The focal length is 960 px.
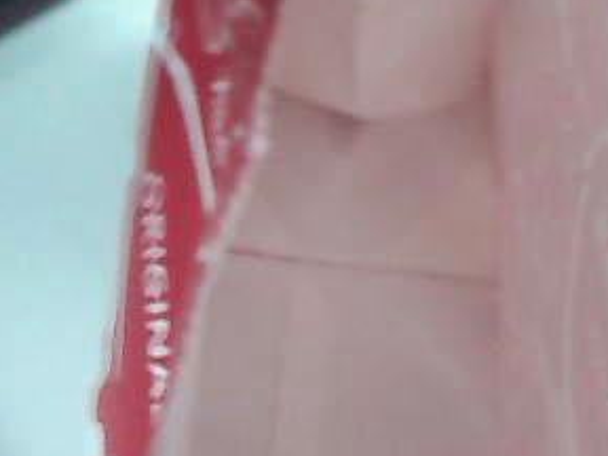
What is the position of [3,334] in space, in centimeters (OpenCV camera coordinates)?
(-10.1, 3.6, 32.0)

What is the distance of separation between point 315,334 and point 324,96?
0.074 m

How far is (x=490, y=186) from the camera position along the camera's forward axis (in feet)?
0.991

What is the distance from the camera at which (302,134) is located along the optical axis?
301mm

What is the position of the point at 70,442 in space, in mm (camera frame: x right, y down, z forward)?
(-77, 70, 316)

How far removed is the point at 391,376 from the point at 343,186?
0.195 ft

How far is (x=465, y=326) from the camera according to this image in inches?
11.73

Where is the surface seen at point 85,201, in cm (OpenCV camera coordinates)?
(-7.7, -0.9, 33.5)

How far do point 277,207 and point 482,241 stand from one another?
0.209 feet

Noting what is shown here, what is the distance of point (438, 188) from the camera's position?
0.992 ft

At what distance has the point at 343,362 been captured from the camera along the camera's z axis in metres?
0.296

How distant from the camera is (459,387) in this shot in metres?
0.295

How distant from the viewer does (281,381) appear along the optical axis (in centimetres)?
29.4

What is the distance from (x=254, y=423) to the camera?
291mm

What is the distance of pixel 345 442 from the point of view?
0.959ft
